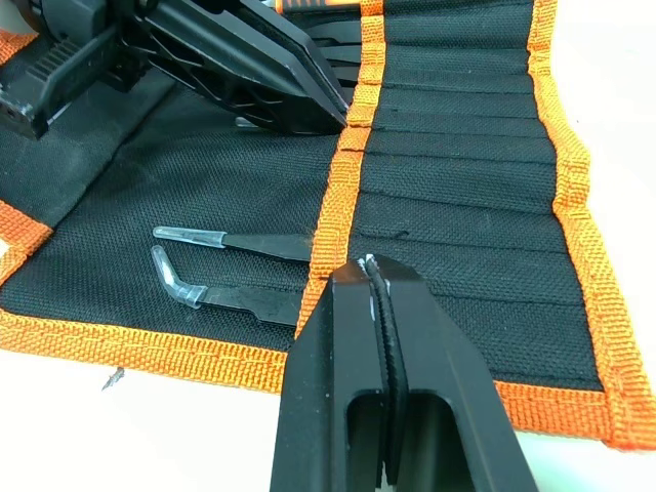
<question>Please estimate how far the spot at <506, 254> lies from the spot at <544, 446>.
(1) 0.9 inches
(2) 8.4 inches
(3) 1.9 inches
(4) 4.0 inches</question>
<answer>3</answer>
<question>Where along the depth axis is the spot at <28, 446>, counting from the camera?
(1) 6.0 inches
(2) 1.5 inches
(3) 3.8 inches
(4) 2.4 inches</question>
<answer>3</answer>
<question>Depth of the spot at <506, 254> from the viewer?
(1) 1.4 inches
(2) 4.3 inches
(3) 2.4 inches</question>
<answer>2</answer>
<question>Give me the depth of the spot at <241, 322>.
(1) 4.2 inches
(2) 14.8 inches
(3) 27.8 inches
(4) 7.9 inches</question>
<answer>1</answer>
